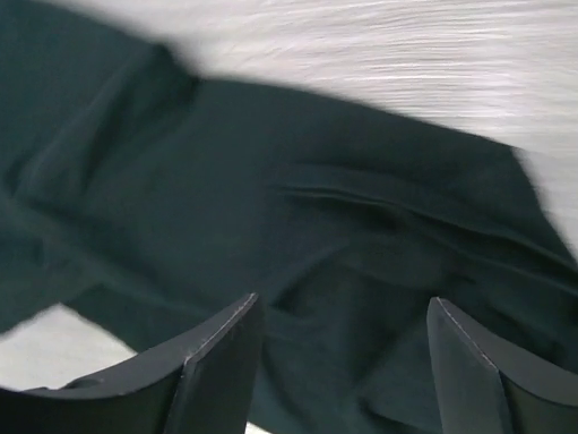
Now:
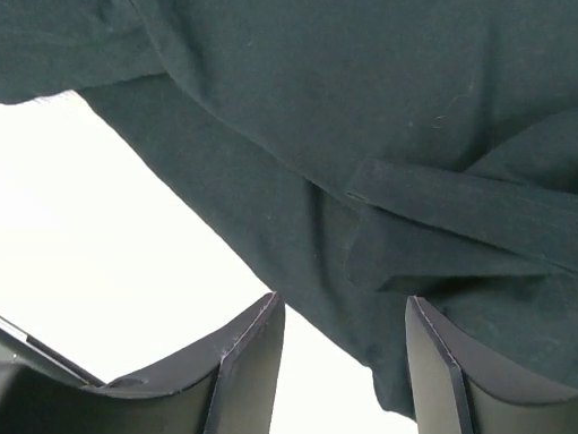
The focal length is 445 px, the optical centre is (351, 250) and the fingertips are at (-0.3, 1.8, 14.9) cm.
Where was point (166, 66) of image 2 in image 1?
[100, 280]
